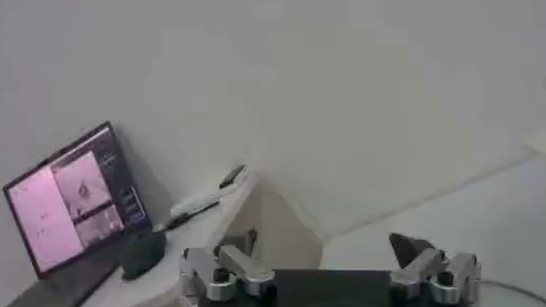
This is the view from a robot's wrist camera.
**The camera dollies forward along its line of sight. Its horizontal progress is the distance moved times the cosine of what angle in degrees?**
12

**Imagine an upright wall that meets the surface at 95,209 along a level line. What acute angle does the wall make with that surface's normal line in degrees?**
71

